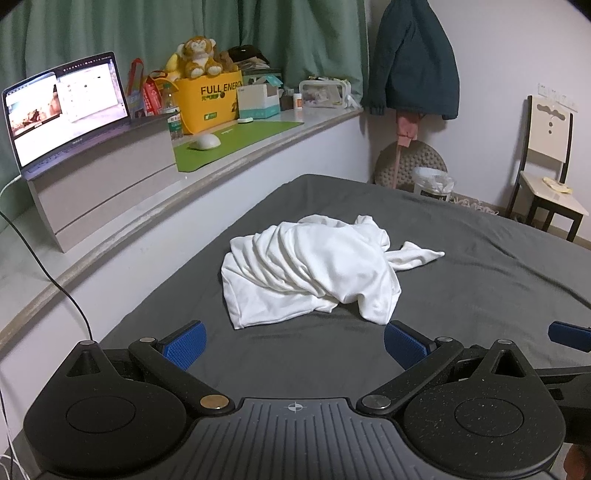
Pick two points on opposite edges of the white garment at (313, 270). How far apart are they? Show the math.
Actual span ≈ 37.6 cm
Endpoints: (221, 273), (414, 267)
Span in the image = √((414 - 221)² + (273 - 267)²) = 193 px
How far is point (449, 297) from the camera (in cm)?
45.3
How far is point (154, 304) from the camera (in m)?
0.482
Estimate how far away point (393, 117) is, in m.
1.439
